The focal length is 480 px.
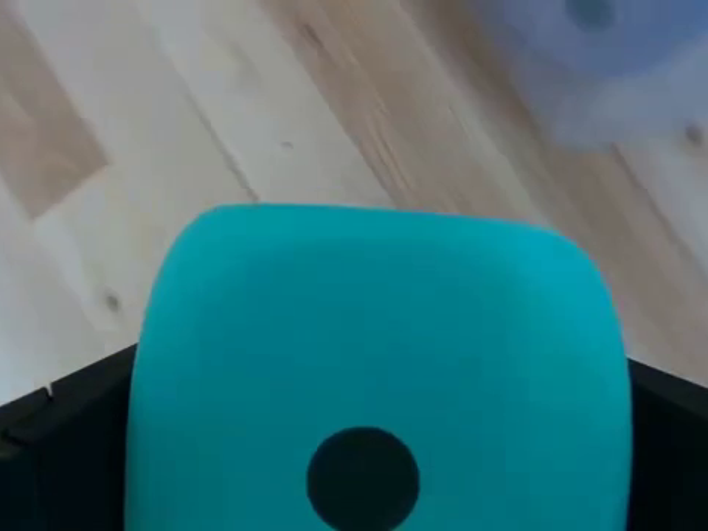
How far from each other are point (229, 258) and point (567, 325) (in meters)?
0.051

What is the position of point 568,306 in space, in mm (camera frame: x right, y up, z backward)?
(32, -6, -73)

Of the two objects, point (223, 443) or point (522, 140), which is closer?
point (223, 443)

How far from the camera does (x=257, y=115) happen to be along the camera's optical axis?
0.190m

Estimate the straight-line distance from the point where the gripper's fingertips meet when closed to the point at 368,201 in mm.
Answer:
91

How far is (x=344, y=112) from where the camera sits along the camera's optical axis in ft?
0.617

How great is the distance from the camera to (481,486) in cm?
7.0

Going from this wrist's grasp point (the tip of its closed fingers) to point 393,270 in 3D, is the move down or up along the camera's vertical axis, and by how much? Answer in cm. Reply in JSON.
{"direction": "up", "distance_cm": 1.8}

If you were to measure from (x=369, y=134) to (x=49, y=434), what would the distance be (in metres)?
0.155

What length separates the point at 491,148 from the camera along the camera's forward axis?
0.611 feet

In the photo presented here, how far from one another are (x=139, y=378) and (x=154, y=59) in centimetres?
16.5

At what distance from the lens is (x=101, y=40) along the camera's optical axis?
191mm

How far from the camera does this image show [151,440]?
6.8 cm

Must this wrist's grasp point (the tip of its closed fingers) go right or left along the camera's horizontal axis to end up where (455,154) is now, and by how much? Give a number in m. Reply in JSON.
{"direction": "right", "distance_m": 0.036}

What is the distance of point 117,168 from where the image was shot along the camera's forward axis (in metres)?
0.194

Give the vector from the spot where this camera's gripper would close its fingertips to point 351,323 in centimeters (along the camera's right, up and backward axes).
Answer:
(-0.3, 1.0, 4.0)

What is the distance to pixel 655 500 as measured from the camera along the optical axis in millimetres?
77

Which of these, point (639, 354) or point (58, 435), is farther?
point (639, 354)

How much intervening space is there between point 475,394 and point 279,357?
0.029m

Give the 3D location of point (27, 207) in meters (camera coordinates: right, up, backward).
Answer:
(-0.141, 0.025, -0.197)

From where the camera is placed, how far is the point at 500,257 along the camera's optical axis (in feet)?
0.240

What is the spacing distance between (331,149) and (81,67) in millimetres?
111

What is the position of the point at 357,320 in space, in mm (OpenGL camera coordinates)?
(0, -8, -70)
